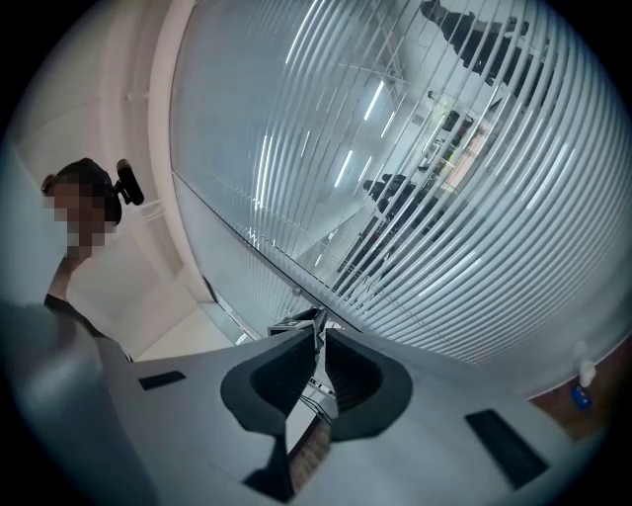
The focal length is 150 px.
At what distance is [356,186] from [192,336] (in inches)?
108.88

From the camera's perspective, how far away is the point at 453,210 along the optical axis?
0.567ft

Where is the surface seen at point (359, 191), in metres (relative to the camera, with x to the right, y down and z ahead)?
(0.072, -0.107, 0.239)

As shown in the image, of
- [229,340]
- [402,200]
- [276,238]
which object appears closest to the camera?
[402,200]

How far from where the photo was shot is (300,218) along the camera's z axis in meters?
0.332

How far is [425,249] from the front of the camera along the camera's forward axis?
22.2 centimetres

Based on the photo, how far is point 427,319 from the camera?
27.4cm

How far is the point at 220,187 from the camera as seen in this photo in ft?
1.442

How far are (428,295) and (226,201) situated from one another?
0.633 meters

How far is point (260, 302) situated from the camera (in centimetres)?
70.8

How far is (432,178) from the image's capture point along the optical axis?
0.172m

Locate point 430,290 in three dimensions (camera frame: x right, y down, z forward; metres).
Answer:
(0.218, 0.071, 0.245)

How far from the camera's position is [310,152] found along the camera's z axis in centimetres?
24.6

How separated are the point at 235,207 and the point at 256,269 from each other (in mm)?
242

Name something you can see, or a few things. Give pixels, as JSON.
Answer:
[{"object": "person", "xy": [85, 213]}]

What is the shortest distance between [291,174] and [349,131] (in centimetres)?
14.2

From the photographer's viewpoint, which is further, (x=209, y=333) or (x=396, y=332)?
(x=209, y=333)

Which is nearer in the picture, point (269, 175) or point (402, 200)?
point (402, 200)
